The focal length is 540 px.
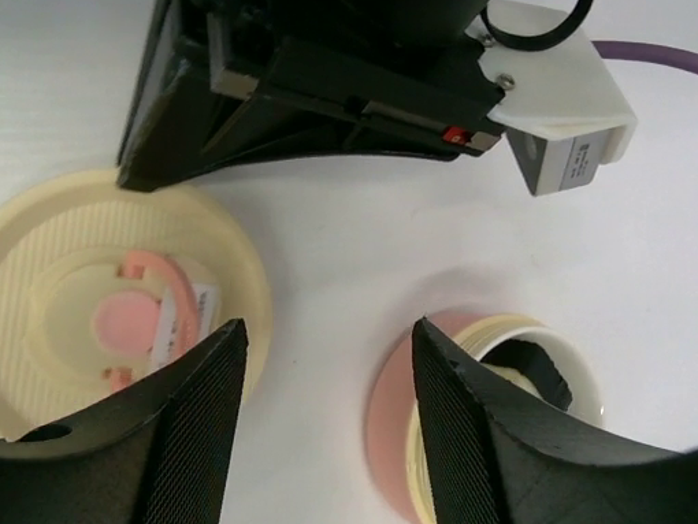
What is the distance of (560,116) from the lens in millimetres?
163

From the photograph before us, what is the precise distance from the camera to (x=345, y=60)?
0.124 metres

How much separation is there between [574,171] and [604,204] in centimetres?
20.2

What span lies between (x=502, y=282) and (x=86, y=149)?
22.8 centimetres

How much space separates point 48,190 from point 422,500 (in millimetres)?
192

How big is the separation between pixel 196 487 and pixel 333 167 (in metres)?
0.184

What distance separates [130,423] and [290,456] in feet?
0.590

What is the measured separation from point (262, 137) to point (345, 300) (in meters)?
0.107

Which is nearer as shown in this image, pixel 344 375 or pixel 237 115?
pixel 237 115

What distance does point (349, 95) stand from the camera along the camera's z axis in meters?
0.135

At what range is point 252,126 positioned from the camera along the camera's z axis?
0.171m

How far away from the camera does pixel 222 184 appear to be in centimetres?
23.1

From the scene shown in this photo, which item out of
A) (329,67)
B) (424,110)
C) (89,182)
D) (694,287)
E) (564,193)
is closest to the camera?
(329,67)

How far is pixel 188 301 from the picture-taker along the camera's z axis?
0.207m

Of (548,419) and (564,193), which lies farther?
(564,193)

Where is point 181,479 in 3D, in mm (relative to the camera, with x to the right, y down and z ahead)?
(-28, 36, 89)

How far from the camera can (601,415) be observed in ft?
0.895

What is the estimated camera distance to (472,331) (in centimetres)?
24.5

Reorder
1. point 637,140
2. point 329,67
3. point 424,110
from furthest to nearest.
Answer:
point 637,140, point 424,110, point 329,67

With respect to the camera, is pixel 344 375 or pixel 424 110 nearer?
pixel 424 110

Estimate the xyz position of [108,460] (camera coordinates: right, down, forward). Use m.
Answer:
(-0.028, 0.023, 0.061)

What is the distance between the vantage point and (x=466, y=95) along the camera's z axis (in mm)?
144

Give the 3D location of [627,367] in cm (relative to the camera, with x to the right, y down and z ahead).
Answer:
(19.3, 7.3, 37.4)
